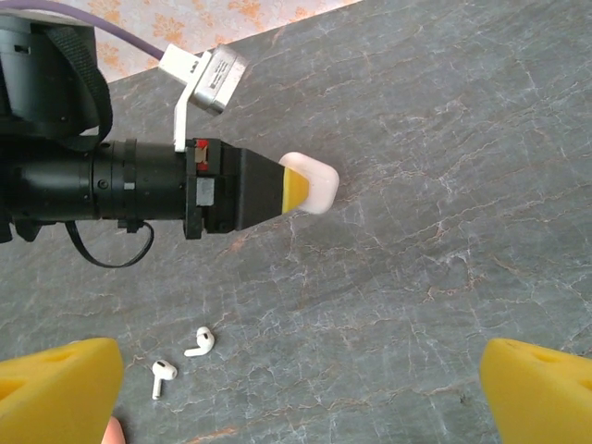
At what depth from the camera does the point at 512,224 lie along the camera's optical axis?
0.280 meters

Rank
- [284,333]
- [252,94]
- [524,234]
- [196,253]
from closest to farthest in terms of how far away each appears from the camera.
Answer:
1. [524,234]
2. [284,333]
3. [196,253]
4. [252,94]

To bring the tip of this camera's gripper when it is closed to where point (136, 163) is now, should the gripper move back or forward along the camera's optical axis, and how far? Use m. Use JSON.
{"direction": "forward", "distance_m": 0.137}

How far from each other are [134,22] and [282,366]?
57.0 cm

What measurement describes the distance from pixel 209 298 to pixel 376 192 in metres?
0.192

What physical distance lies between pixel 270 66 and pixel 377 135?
21.0 cm

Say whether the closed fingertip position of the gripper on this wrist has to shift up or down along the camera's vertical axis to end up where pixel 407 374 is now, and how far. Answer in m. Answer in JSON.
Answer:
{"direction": "down", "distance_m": 0.078}

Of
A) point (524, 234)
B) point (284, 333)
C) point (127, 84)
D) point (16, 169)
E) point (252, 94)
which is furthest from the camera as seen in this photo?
point (127, 84)

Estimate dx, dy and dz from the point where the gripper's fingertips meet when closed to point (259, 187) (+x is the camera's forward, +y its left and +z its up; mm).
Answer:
(161, 29, 57)

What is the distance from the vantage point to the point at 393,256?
30.6 centimetres

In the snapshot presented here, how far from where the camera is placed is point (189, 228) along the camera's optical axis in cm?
23.3

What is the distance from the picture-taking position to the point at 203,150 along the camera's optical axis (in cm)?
23.3

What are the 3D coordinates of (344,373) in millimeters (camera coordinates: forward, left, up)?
(279, -35, -119)

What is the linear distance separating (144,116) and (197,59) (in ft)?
1.193

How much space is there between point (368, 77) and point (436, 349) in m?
0.297

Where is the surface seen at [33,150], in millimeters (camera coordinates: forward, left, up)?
(211, 157, 40)

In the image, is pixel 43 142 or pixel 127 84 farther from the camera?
pixel 127 84

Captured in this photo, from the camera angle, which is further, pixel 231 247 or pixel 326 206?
pixel 231 247

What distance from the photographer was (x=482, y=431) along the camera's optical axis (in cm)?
23.1

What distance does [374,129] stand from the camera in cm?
37.4

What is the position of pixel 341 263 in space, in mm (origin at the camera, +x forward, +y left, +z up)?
(321, -37, -39)

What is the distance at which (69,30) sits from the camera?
19.5 centimetres

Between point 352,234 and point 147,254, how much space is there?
24.3cm

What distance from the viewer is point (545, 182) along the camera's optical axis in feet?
0.934

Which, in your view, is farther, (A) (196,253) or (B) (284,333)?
(A) (196,253)

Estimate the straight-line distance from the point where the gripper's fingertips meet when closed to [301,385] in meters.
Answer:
0.217

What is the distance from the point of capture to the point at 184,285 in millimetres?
377
